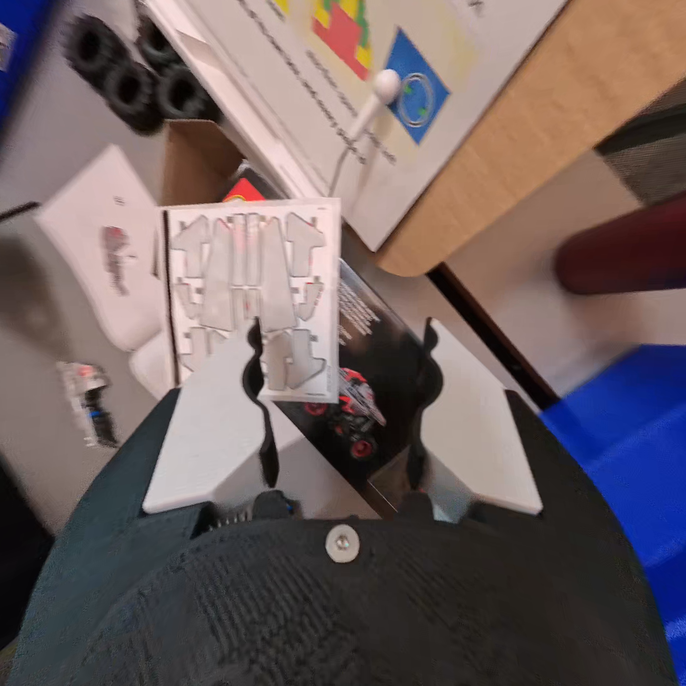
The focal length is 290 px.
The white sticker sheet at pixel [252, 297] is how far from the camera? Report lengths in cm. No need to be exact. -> 17 cm
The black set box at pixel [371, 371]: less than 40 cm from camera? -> Yes
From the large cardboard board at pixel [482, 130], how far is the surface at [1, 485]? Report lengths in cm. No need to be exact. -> 63 cm
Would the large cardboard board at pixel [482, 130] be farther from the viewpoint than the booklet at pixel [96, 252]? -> No
